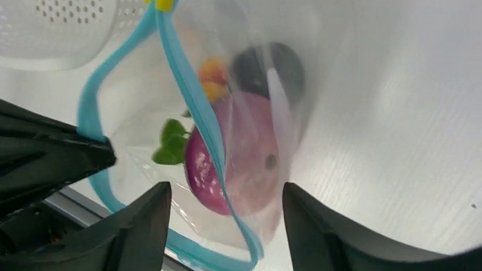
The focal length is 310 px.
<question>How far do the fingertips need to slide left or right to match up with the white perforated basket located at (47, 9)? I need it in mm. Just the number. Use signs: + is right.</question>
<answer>-208</answer>
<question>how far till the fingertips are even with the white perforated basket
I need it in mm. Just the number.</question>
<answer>274</answer>
